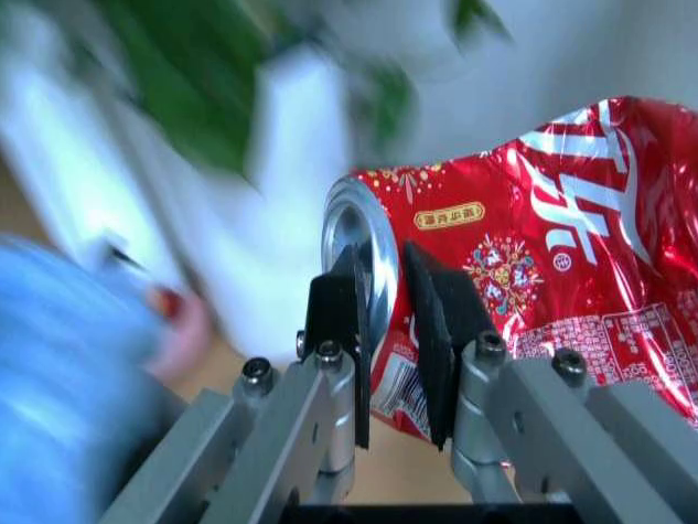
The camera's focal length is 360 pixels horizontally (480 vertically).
the surface at (x=248, y=259) depth estimate (centimeters): 61.5
the surface at (x=329, y=134) ↔ the surface at (x=239, y=157) distance (centimeters): 20.8
the surface at (x=267, y=192) to the surface at (x=196, y=222) dist (centimeters): 13.5
the surface at (x=239, y=157) range from camera (centimeters): 42.6
